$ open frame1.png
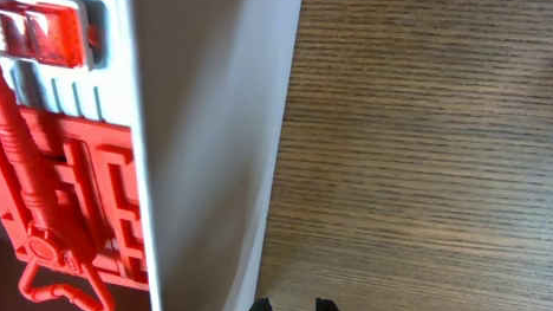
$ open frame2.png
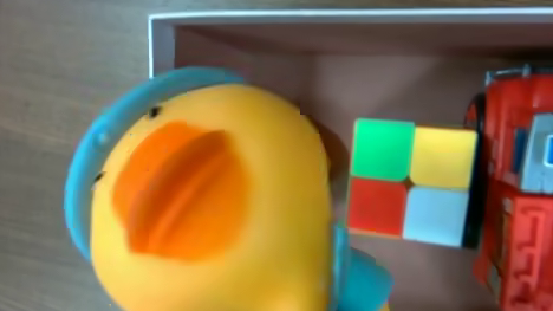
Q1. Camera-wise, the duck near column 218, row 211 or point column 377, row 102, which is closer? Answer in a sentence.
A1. The duck near column 218, row 211 is closer to the camera.

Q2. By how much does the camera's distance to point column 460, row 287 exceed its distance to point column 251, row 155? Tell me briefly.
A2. 13.2cm, approximately.

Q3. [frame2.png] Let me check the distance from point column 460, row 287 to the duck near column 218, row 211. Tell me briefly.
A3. About 18.8cm apart.

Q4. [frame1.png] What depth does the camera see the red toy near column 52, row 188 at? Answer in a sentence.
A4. It's roughly 7.5cm from the lens.

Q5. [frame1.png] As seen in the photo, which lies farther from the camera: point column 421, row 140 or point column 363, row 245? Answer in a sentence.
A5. That would be point column 363, row 245.

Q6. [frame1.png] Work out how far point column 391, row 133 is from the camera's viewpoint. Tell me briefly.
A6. About 13.2cm from the camera.

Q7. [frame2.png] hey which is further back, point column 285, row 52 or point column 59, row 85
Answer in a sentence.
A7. The farther one is point column 59, row 85.

